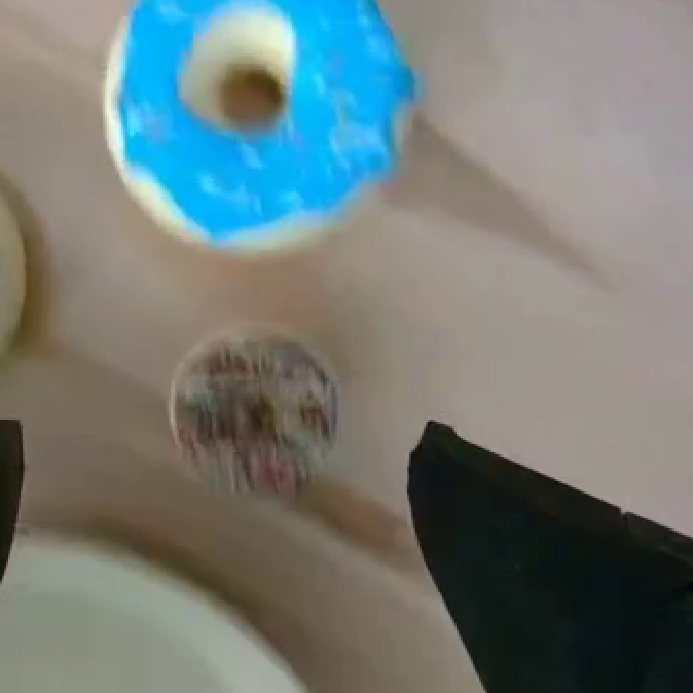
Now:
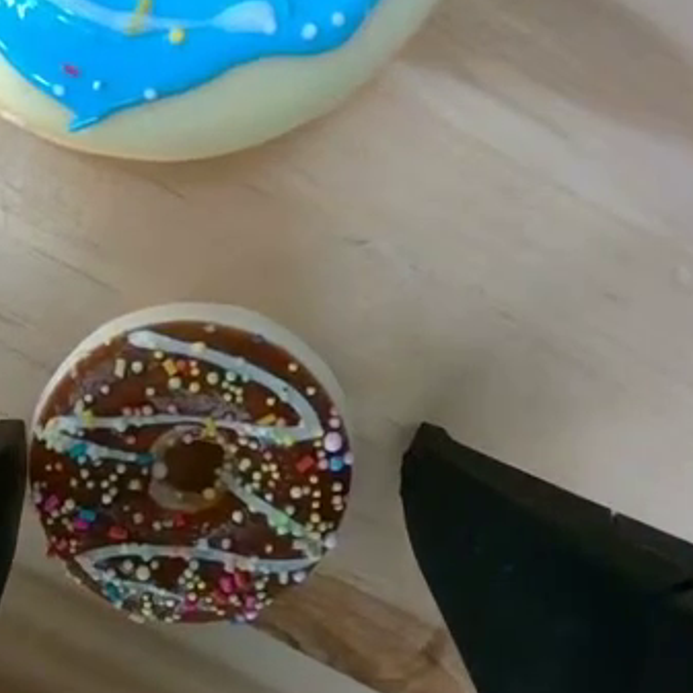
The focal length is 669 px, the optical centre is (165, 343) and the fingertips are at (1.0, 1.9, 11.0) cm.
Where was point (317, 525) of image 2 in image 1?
[321, 444]
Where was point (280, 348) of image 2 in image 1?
[300, 346]
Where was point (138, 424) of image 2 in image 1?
[231, 381]
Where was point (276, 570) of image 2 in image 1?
[300, 468]
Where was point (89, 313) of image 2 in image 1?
[205, 330]
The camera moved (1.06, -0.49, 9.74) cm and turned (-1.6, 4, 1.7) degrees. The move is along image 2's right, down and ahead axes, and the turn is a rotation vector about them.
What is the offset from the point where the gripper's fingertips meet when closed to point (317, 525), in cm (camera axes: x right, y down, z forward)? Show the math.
Same point in image 1: (321, 444)
Lens distortion: small
With the camera's turn undone = (321, 444) rotated by (1.6, -4, -1.7) degrees = (275, 420)
Shift in y = 420 − 525 = -105 px
Pixels from centre = 420 − 343 = 77 px
Depth = (focal length × move down − pixels from centre × move ahead) ÷ shift = (669 × (-0.49) − 77 × 9.74) ÷ (-105) = (-327.81 − 749.98) ÷ (-105) = -1077.79 ÷ (-105) = 10.3 cm
Right of the camera = (x − centre x) × depth ÷ focal length = (317 − 165) × 10.3 ÷ 669 = 2.3 cm
Down from the camera = (y − centre y) × depth ÷ focal length = (525 − 343) × 10.3 ÷ 669 = 2.8 cm
From the fingertips = (right, down, depth) − fingertips = (2.3, 2.8, 10.3) − (1.0, 1.9, 11.0) = (1.3, 0.9, -0.7) cm
Would the fingertips close on that exact spot? yes
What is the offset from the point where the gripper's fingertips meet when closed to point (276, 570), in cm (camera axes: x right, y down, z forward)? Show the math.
Same point in image 1: (300, 468)
Lens distortion: small
With the camera's turn undone = (300, 468) rotated by (1.6, -4, -1.7) degrees = (255, 444)
Shift in y = 444 − 570 = -126 px
Pixels from centre = 444 − 343 = 101 px
Depth = (focal length × move down − pixels from centre × move ahead) ÷ shift = (669 × (-0.49) − 101 × 9.74) ÷ (-126) = (-327.81 − 983.74) ÷ (-126) = -1311.55 ÷ (-126) = 10.4 cm
Right of the camera = (x − centre x) × depth ÷ focal length = (276 − 165) × 10.4 ÷ 669 = 1.7 cm
Down from the camera = (y − centre y) × depth ÷ focal length = (570 − 343) × 10.4 ÷ 669 = 3.5 cm
From the fingertips = (right, down, depth) − fingertips = (1.7, 3.5, 10.4) − (1.0, 1.9, 11.0) = (0.7, 1.6, -0.6) cm
Would the fingertips close on that exact spot? maybe
